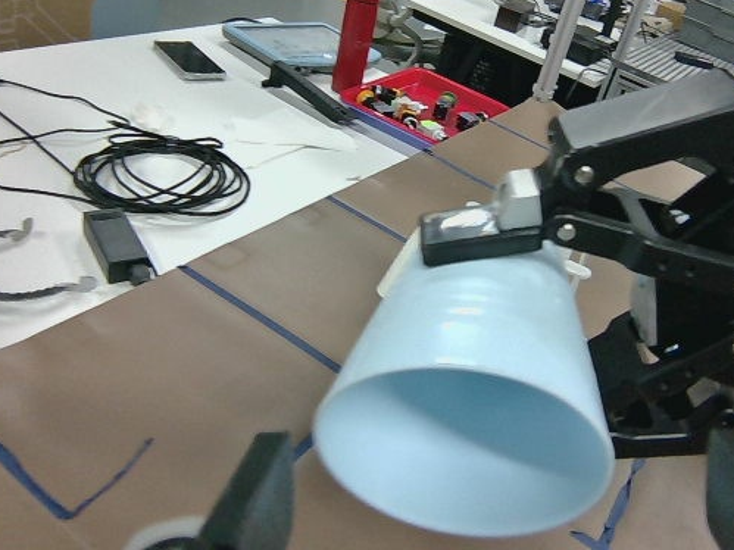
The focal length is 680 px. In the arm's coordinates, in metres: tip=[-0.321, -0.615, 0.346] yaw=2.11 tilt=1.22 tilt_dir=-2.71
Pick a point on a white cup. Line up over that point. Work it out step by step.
White cup: pixel (461, 424)
Where the gripper would land: below the image
Offset right in the image ~ 0.004 m
Offset up in the image ~ 0.055 m
Image right, in the arm's axes = (cos(yaw), sin(yaw)) = (cos(2.11), sin(2.11)) = (-0.513, 0.858)
Image up, in the arm's axes = (-sin(yaw), cos(yaw)) = (-0.858, -0.513)
Move = offset right * image right + offset up * image up = 0.004 * (-0.513, 0.858) + 0.055 * (-0.858, -0.513) = (-0.049, -0.025) m
New position = tip + move = (-0.321, -0.615) + (-0.049, -0.025) = (-0.370, -0.640) m
Length of the move = sqrt((-0.049)**2 + (-0.025)**2) = 0.055 m
Lined up before moving (within 0.02 m)? 0.055 >= 0.02, so no
